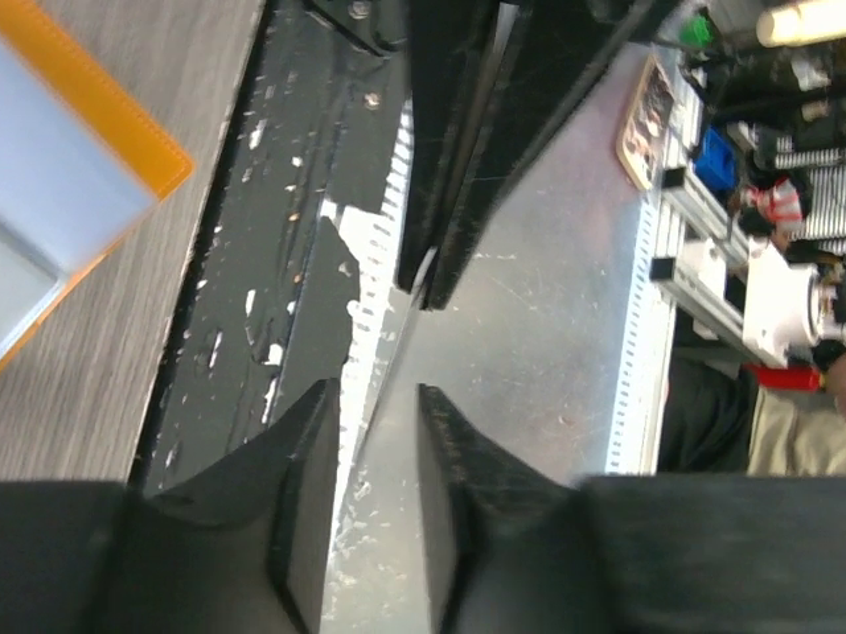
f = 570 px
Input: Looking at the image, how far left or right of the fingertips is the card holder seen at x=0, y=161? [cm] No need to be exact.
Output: left by 15 cm
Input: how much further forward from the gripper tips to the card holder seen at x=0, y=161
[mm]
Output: roughly 111 mm
